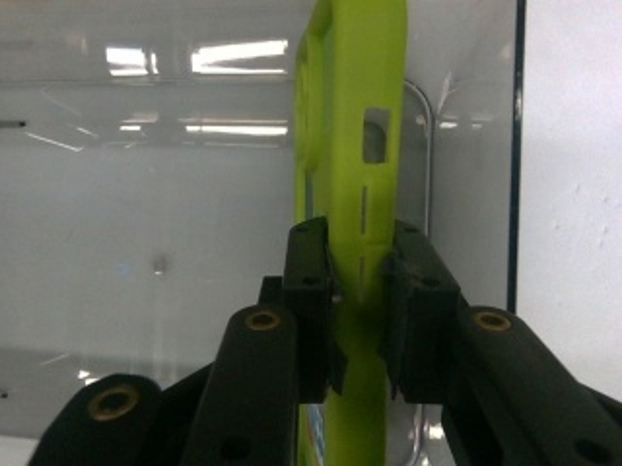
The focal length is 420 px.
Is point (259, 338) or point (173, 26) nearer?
point (259, 338)

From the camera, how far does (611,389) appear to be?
16.0 centimetres

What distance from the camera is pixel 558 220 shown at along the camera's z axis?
0.16 metres

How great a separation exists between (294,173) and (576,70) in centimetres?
11.8

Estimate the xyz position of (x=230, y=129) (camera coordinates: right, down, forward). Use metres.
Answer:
(-0.035, -0.045, 0.183)

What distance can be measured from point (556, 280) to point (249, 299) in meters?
0.12

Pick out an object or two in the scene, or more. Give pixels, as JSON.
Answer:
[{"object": "lime-green phone case", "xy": [356, 164]}]

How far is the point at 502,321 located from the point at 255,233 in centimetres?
12.3

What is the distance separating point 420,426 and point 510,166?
0.11 metres

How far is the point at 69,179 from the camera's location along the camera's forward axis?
192mm

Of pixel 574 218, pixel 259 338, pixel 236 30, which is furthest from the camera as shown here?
pixel 236 30

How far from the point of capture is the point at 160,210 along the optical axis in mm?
186

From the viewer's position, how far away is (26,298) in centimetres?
19.3

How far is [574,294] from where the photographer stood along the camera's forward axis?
16.2 cm

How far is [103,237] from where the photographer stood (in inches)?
7.45

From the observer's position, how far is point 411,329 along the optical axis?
7.4 centimetres

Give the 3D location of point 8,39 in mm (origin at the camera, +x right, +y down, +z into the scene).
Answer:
(-143, -92, 198)
